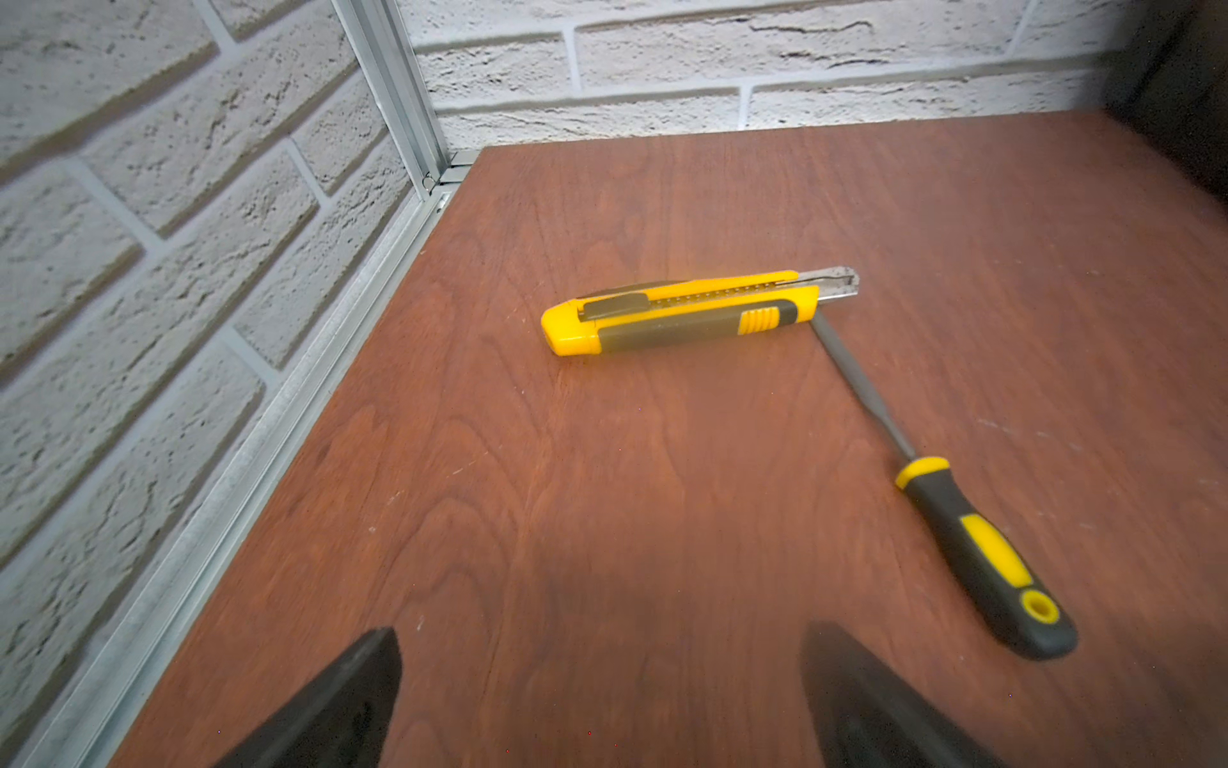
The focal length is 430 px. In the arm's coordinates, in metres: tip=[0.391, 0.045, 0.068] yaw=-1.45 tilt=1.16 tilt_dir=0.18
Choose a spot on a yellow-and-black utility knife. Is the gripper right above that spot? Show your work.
Yellow-and-black utility knife: pixel (641, 315)
Where the gripper would land: (629, 681)
Gap right in the picture: about 0.013 m
Gap up in the picture: about 0.139 m
Picture right, in the arm's axes = (cos(yaw), sin(yaw)) = (cos(-1.45), sin(-1.45)) = (0.121, -0.993)
Picture up, in the arm's axes = (-sin(yaw), cos(yaw)) = (0.993, 0.121)
Move = gap right * picture right + gap up * picture up = 0.013 * (0.121, -0.993) + 0.139 * (0.993, 0.121) = (0.140, 0.004) m
Target = tip + move = (0.391, 0.045) + (0.140, 0.004) = (0.531, 0.049) m
Length of the move = sqrt(0.140^2 + 0.004^2) = 0.140 m
Lined up (within 0.02 m)? 0.140 >= 0.02, so no
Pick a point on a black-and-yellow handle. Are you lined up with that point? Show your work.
Black-and-yellow handle: pixel (1030, 622)
Where the gripper would land: (629, 681)
Gap right in the picture: about 0.116 m
Gap up in the picture: about 0.009 m
Picture right, in the arm's axes = (cos(yaw), sin(yaw)) = (cos(-1.45), sin(-1.45)) = (0.121, -0.993)
Picture up, in the arm's axes = (-sin(yaw), cos(yaw)) = (0.993, 0.121)
Move = gap right * picture right + gap up * picture up = 0.116 * (0.121, -0.993) + 0.009 * (0.993, 0.121) = (0.023, -0.114) m
Target = tip + move = (0.391, 0.045) + (0.023, -0.114) = (0.414, -0.069) m
Length of the move = sqrt(0.023^2 + (-0.114)^2) = 0.116 m
Lined up (within 0.02 m)? 0.116 >= 0.02, so no
